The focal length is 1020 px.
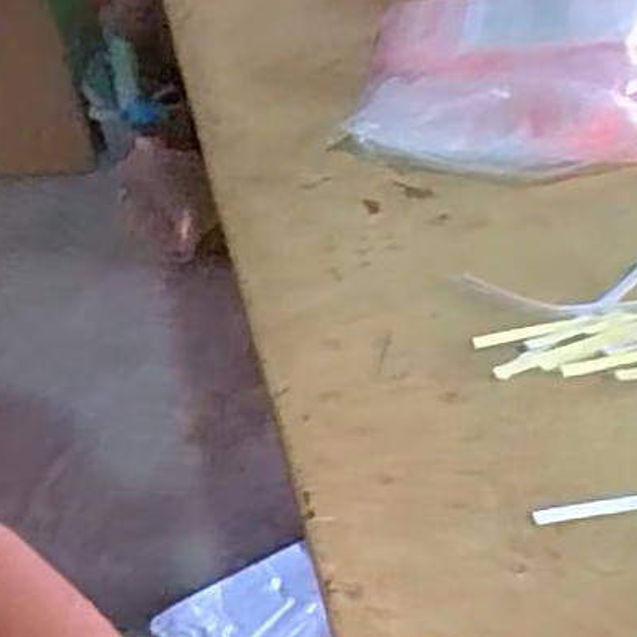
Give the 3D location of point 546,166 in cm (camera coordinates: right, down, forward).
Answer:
(11.6, -7.7, 51.5)

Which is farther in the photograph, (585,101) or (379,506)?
(585,101)

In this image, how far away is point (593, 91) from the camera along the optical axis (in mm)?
516

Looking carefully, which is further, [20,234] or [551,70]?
[20,234]

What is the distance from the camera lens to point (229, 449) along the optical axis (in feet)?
4.888

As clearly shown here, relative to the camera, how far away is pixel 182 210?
5.726 ft

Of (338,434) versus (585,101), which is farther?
(585,101)

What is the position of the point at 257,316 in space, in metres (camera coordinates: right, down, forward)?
(-0.027, -0.001, 0.452)

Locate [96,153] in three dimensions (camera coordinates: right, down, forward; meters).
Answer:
(-0.398, -0.297, 1.889)

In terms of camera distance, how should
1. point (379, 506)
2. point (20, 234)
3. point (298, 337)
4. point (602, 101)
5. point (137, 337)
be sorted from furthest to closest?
1. point (20, 234)
2. point (137, 337)
3. point (602, 101)
4. point (298, 337)
5. point (379, 506)

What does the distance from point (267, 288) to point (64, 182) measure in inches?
59.89

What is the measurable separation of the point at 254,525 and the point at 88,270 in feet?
2.157

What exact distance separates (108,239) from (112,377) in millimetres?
276

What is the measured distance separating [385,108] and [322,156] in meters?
0.043

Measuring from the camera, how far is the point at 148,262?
5.734 feet

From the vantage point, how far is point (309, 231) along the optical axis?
0.505m

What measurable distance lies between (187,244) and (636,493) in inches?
55.84

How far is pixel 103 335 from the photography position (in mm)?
1747

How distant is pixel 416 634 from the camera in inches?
12.51

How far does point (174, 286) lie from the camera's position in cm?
170.4

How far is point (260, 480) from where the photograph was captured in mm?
1397

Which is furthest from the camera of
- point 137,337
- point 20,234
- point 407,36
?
point 20,234

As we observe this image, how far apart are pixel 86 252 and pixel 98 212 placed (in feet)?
0.247
